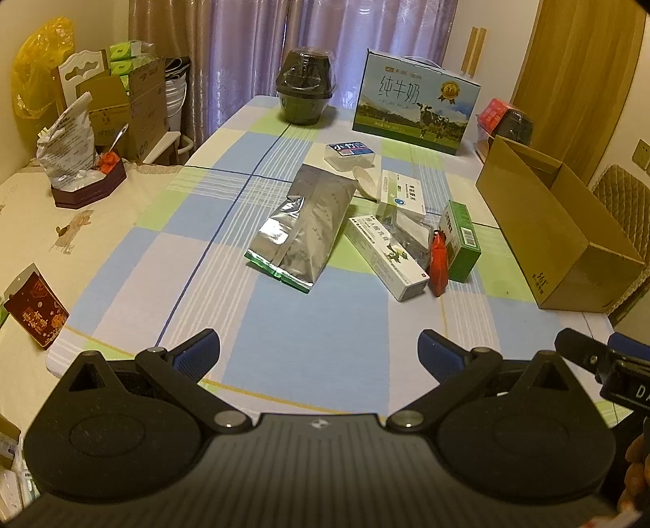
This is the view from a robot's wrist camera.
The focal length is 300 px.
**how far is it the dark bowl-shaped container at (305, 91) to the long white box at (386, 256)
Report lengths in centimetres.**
44.1 cm

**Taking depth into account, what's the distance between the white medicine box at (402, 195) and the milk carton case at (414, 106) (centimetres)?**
32.4 cm

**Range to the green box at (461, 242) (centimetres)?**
34.8 cm

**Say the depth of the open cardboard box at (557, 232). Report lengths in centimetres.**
33.5 cm

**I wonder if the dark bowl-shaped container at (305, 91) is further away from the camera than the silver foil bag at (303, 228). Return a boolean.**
true

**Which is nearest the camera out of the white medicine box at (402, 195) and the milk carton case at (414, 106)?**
the white medicine box

